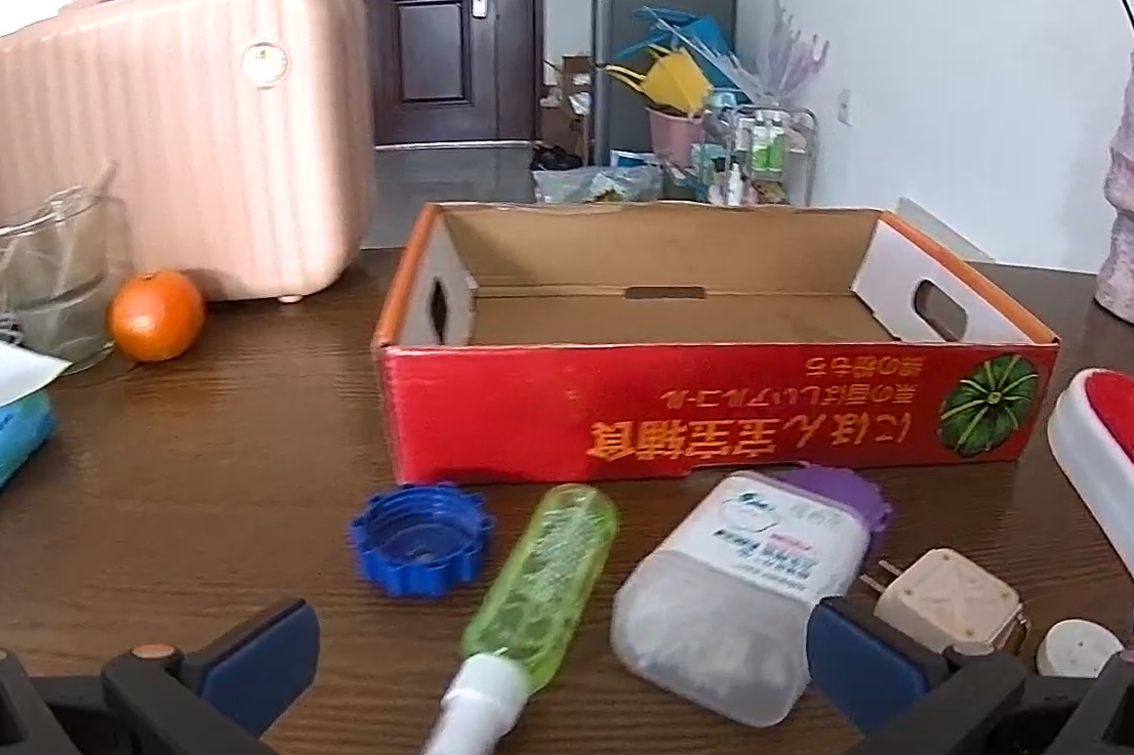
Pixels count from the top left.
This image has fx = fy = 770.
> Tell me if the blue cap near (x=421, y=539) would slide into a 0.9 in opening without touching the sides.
No.
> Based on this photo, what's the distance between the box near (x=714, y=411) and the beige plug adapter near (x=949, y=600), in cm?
13.2 cm.
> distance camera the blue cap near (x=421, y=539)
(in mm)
297 mm.
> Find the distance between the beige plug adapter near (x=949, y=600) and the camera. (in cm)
23.3 cm.
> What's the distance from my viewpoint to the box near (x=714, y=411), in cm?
32.6 cm.
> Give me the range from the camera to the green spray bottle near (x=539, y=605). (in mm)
240 mm.
